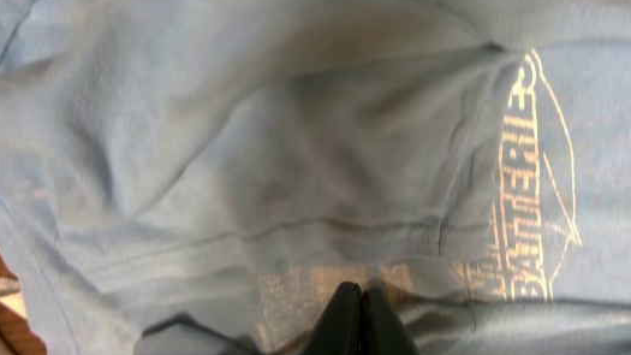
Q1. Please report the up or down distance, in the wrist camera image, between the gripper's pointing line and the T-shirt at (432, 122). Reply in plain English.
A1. In the gripper frame, the vertical correction needed to align with the T-shirt is 0.9 inches up.

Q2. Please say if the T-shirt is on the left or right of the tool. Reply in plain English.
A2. Aligning the TCP with the T-shirt requires a shift to the right.

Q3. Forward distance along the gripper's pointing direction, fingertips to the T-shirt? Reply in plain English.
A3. The approach depth from the fingertips to the T-shirt is about 2.5 inches.

